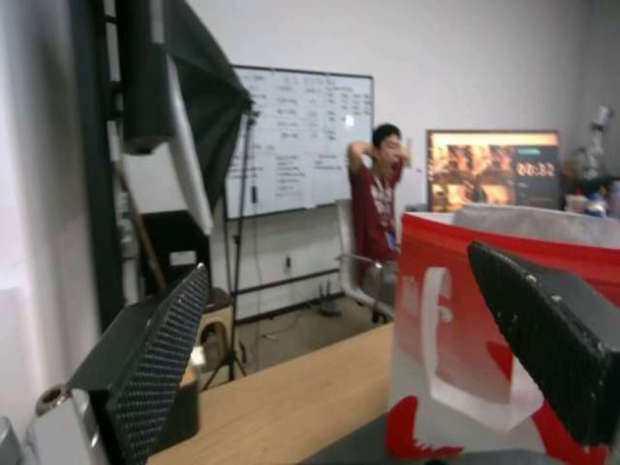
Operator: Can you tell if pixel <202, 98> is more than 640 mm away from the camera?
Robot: Yes
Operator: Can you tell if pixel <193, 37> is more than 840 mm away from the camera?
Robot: Yes
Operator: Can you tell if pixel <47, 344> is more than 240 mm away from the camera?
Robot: Yes
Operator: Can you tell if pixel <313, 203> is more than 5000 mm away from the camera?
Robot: No
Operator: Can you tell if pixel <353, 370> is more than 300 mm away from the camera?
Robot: Yes
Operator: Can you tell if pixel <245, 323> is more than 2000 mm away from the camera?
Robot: Yes
